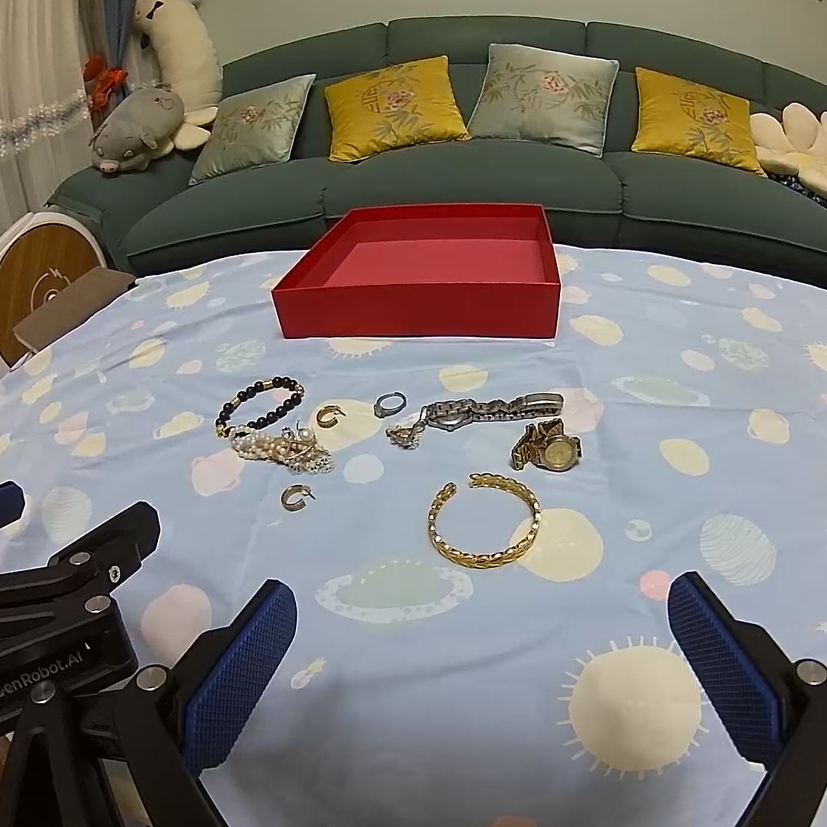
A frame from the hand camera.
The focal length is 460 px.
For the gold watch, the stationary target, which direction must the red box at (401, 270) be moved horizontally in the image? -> Right
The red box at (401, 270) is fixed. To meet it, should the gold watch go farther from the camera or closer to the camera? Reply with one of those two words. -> Farther
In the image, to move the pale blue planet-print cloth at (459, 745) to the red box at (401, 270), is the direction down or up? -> Up
